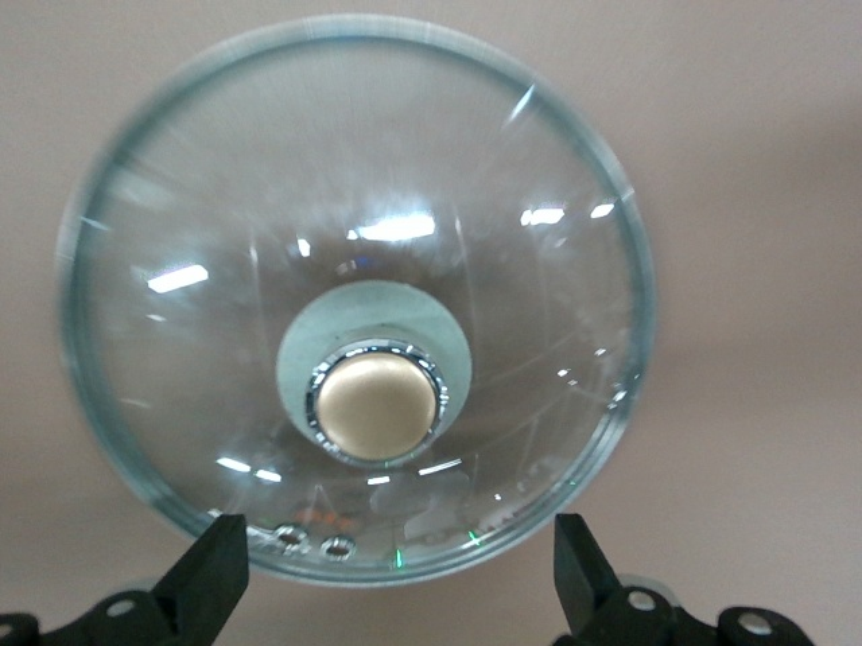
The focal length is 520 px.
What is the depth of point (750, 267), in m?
0.234
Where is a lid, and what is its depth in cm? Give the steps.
Position in the image: (202, 269)
Opposite edges: (154, 507), (561, 100)
Span in pixels = √((561 − 154)² + (507 − 100)²) = 576 px
Actual span ≈ 24.3 cm
Depth = focal length × actual span / span in pixels = 520 × 24.3 / 576 = 21.9 cm
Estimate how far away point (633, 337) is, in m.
0.236
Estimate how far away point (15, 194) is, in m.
0.190
